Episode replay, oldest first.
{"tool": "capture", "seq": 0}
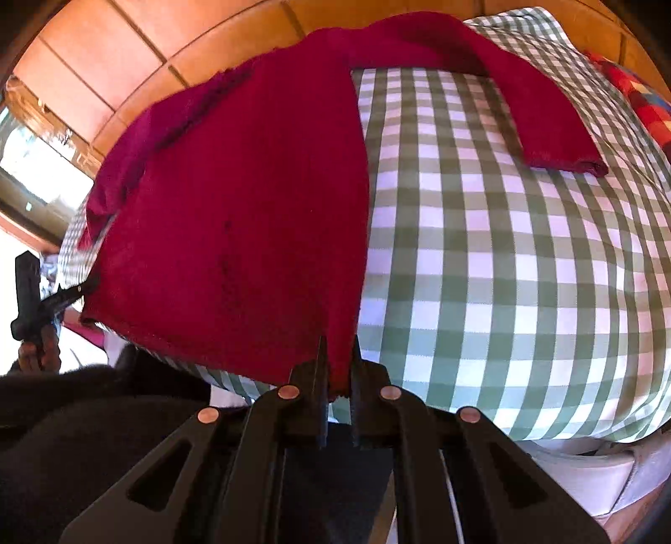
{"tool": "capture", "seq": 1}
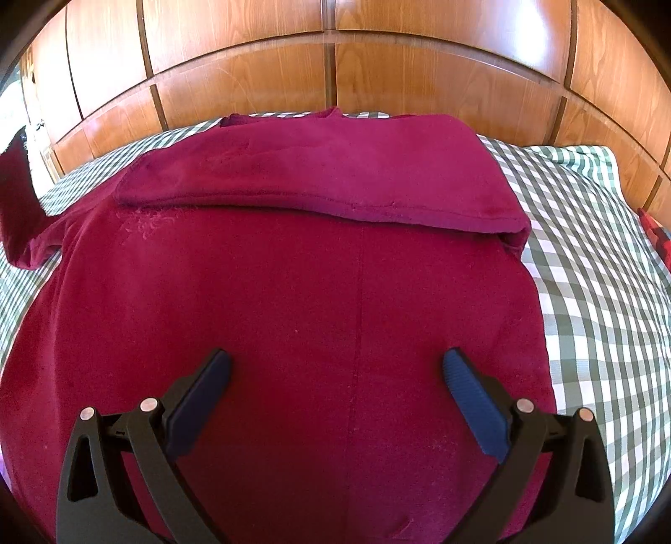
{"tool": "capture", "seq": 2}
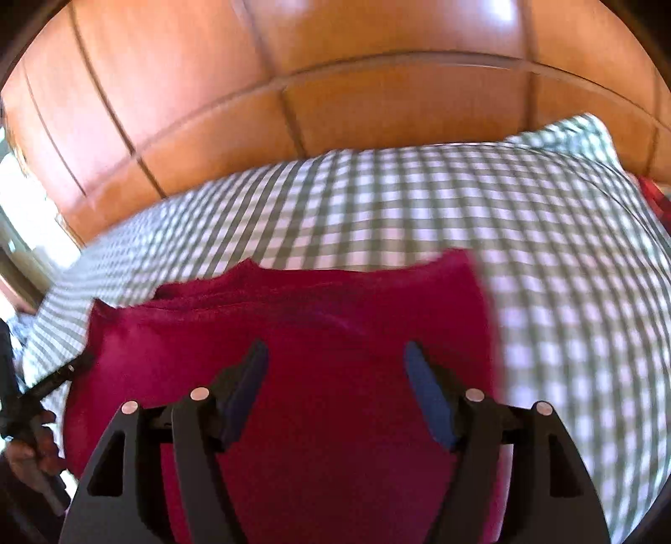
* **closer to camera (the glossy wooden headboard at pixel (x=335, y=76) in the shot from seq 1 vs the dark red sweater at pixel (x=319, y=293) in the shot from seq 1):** dark red sweater
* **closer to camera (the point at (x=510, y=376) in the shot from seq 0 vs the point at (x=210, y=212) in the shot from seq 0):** point at (x=510, y=376) in the shot from seq 0
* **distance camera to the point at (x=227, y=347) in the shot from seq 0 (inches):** 5.8
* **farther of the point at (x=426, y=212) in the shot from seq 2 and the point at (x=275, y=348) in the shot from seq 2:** point at (x=426, y=212) in the shot from seq 2
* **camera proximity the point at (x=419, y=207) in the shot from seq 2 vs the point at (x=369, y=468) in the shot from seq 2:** point at (x=369, y=468) in the shot from seq 2
